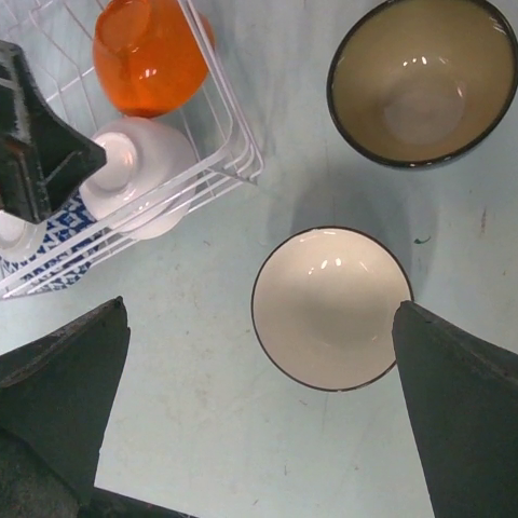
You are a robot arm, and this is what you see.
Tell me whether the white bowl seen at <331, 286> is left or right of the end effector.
Right

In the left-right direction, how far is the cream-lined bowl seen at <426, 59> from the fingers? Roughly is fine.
Right 125 mm

